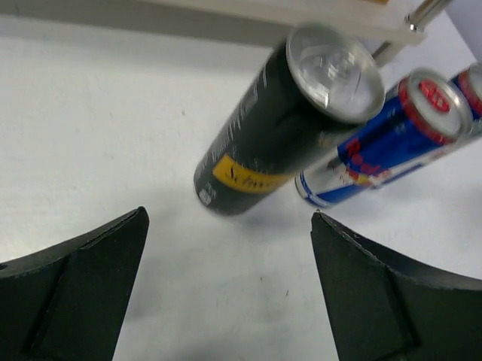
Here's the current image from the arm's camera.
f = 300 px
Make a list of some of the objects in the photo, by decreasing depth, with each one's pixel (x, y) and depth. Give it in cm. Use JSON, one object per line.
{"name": "blue Red Bull can", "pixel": [468, 81], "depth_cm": 20.9}
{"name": "blue Red Bull can", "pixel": [425, 113], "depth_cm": 17.0}
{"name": "black beverage can", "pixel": [320, 85], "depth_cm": 12.2}

